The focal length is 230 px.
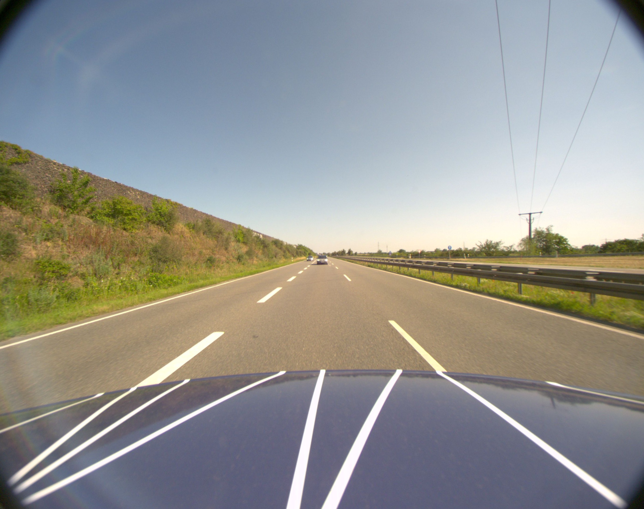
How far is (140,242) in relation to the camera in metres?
15.3

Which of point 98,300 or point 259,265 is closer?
point 98,300

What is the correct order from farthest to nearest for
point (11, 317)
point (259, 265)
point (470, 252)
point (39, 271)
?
1. point (470, 252)
2. point (259, 265)
3. point (39, 271)
4. point (11, 317)

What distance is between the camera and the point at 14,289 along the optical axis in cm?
762

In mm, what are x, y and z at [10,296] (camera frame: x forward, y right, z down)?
(7439, -10284, 1297)

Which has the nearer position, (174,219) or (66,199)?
(66,199)

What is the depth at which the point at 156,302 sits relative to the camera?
8861mm

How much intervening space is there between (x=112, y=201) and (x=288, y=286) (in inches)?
489

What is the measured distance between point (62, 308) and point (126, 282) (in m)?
3.62

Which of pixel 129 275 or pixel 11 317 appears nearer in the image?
pixel 11 317

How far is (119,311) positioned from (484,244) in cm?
6688

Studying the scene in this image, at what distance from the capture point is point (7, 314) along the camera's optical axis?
266 inches

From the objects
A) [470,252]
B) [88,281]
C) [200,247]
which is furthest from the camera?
[470,252]

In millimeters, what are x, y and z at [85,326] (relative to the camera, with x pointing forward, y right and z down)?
(6054, -6359, 1858)

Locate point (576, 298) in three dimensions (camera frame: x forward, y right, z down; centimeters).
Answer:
(654, 730, 120)

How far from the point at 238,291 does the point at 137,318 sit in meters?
4.61

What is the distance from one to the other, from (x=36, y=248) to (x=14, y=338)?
23.0 feet

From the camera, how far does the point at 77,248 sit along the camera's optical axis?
10.9 m

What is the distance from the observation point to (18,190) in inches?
387

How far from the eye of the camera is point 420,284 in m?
11.4

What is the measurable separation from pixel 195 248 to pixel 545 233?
236 ft

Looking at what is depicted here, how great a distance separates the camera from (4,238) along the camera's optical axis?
27.3 ft

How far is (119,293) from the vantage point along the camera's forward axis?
10094mm
